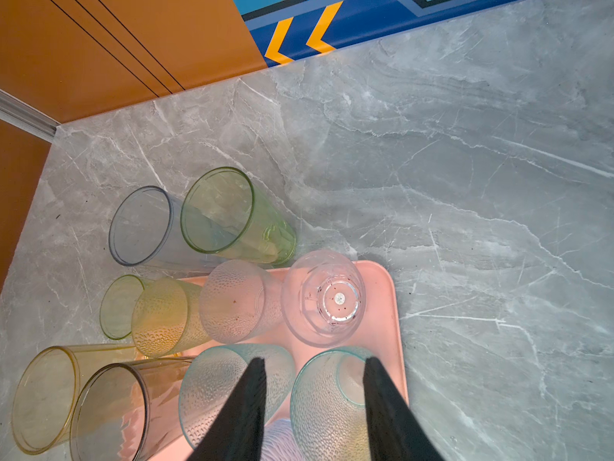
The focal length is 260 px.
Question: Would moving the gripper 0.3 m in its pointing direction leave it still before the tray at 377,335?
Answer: Nope

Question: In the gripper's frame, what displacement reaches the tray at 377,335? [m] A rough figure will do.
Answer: right: 0.07, down: 0.16 and forward: 0.16

